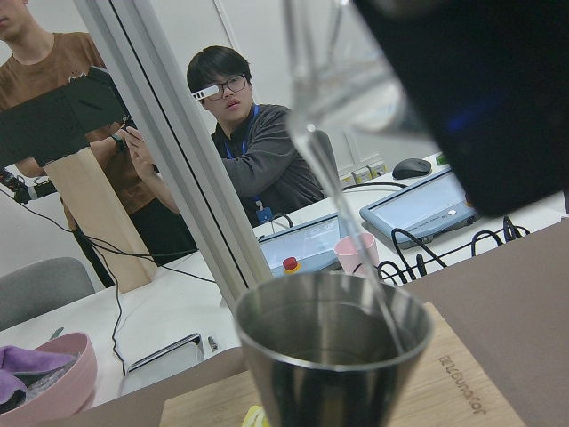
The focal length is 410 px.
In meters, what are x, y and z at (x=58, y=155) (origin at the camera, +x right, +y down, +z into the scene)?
(-0.557, -0.149, 1.014)

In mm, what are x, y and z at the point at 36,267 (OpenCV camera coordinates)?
(-756, 156, 1254)

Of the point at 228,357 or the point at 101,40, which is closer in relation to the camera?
the point at 101,40

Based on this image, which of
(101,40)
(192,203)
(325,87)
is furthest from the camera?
(192,203)

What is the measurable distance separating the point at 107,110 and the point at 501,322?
0.934m

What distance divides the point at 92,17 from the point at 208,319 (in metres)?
0.619

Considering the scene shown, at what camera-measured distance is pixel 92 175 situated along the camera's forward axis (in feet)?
3.467

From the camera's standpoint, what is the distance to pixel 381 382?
0.181 meters

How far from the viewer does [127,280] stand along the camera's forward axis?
113.5cm

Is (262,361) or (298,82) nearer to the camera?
(262,361)

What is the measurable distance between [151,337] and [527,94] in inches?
34.72

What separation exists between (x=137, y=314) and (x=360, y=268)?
590 millimetres

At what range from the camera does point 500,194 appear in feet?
0.427

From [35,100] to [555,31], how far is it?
1.098m

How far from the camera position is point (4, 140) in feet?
3.237

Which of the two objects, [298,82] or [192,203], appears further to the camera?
[192,203]

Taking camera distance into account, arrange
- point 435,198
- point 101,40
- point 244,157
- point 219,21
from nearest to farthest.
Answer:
point 101,40 < point 435,198 < point 244,157 < point 219,21

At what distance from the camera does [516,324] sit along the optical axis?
1.349 ft

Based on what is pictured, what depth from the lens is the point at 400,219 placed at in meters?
0.865

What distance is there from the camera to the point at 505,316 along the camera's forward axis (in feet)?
1.398

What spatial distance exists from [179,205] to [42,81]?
141.0 cm

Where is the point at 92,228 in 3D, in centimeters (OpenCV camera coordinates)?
(-50.3, 3.2, 107.9)

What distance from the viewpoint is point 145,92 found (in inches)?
15.95
